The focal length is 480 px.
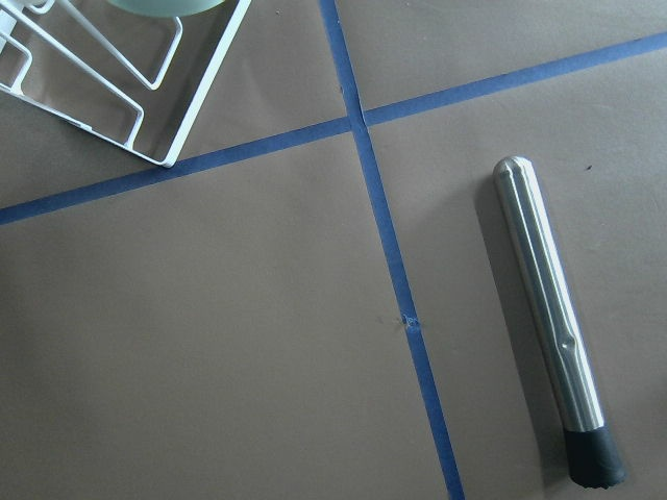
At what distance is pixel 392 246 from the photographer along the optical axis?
1.020ft

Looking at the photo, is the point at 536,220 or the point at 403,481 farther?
the point at 403,481

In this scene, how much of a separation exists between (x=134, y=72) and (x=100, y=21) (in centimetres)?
4.5

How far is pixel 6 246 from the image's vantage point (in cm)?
30.7

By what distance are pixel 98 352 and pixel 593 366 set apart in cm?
31.9

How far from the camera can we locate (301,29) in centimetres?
30.6

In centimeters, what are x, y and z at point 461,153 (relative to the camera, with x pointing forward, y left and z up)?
(31.0, -8.1, 6.3)

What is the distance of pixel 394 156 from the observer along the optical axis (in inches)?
12.18

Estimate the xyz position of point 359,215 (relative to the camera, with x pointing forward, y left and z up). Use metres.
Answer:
(0.310, -0.016, 0.024)

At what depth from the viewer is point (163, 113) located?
305 mm

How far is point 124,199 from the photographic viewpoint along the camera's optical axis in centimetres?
30.8

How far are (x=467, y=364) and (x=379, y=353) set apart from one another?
0.187 ft

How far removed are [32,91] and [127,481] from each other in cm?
25.6

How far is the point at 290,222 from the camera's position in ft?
1.02

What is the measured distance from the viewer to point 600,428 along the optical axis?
29.3 centimetres

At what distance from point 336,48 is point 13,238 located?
23.8 centimetres

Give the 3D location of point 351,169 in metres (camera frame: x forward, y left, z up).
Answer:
(0.309, -0.011, 0.053)

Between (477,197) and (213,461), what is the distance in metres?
0.24

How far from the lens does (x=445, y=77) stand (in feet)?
1.01
